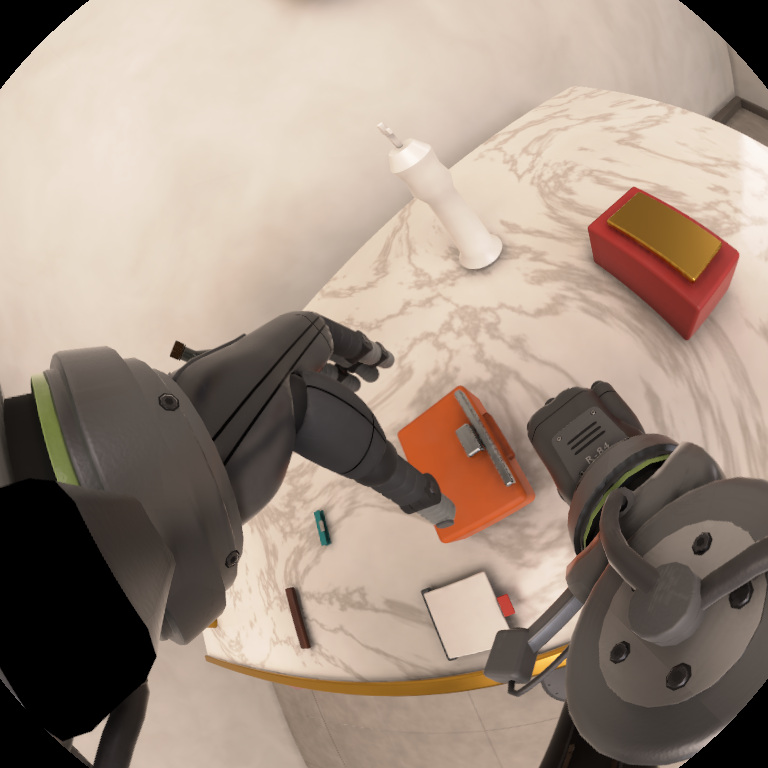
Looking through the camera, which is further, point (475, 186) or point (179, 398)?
point (475, 186)

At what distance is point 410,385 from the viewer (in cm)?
41.9

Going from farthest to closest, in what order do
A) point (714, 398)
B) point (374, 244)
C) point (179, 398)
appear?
point (374, 244), point (714, 398), point (179, 398)

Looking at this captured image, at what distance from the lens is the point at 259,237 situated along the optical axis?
75.7 cm

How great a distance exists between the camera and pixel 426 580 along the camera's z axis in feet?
0.961

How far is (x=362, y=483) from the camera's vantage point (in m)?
0.097

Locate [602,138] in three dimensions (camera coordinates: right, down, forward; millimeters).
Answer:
(422, -474, 303)

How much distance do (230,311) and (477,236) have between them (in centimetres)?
86.1

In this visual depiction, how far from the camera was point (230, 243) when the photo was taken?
2.409ft

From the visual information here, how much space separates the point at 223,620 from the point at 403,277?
993 millimetres

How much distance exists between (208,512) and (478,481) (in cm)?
23.2

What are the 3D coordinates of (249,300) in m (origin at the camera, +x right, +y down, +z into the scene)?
(-0.461, -0.286, 0.900)

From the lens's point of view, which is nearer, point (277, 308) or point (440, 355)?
point (440, 355)

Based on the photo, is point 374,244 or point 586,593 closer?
point 586,593

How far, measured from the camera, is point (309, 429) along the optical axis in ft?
0.249

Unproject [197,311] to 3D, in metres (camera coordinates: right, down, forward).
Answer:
(-0.648, -0.252, 0.850)

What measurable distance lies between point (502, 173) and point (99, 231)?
1111mm

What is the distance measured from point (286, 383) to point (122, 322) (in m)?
1.158

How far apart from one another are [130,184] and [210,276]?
1.382 feet

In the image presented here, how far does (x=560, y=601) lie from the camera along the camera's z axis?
8.4cm

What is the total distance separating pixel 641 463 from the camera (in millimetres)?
73

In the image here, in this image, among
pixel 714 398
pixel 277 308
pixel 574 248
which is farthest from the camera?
pixel 277 308

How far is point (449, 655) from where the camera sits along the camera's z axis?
0.216 m
